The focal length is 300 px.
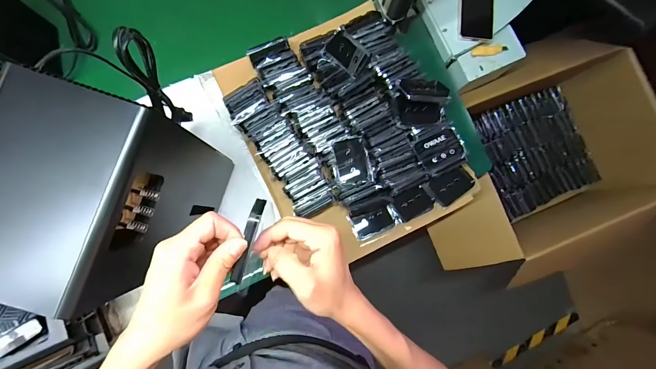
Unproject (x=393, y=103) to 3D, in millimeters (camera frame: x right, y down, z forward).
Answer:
(129, -157, 578)

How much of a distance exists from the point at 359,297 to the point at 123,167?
266 mm

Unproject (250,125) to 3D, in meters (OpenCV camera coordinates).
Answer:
(-0.148, -0.112, 0.566)

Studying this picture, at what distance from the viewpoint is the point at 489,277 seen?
1360mm

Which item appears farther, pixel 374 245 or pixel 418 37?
pixel 418 37

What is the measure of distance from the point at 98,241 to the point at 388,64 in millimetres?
546

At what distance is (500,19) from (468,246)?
0.550 m

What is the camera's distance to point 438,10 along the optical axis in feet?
2.143

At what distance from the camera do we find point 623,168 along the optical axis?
888 mm

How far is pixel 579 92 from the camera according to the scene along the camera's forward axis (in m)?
1.038

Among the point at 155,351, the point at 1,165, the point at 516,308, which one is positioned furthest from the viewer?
the point at 516,308

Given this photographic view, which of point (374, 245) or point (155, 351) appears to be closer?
point (155, 351)

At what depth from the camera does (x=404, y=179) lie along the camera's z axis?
0.574m

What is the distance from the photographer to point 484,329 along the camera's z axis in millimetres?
1403

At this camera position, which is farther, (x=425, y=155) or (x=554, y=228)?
(x=554, y=228)

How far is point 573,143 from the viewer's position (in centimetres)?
96.2

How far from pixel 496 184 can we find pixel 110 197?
101.5 centimetres

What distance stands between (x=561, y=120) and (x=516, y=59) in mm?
455

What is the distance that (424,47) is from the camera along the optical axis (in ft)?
2.195

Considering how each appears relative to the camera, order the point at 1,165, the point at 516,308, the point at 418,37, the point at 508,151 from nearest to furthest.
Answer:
the point at 1,165 < the point at 418,37 < the point at 508,151 < the point at 516,308

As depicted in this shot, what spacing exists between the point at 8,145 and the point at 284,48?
44.0 cm

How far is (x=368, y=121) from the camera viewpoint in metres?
0.588

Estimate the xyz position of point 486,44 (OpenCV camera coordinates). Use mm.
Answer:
(358, -317, 669)
